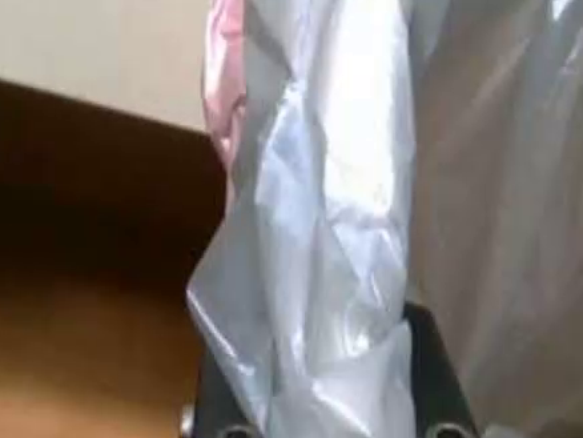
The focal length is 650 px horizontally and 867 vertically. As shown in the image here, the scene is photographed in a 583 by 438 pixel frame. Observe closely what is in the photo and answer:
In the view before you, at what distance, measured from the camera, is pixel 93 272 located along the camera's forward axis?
58.5 centimetres

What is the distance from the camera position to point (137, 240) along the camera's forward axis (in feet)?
2.08

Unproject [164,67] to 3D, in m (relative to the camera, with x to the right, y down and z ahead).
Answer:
(-0.058, -0.051, 0.293)

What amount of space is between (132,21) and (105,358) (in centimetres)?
28.4

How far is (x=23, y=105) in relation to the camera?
60.9 cm

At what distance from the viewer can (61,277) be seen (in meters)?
0.57

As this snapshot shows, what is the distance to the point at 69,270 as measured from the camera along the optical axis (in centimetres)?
57.6

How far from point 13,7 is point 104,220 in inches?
14.85

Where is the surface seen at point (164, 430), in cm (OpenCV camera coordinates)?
(-9.6, 11.9, 47.6)

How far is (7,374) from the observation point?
1.549 ft

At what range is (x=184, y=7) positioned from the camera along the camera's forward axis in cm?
28.4

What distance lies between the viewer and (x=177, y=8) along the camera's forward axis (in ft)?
0.93

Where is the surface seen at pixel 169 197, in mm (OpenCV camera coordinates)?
(-122, -16, 643)

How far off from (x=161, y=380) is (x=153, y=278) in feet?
0.35

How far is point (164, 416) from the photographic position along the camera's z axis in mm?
486
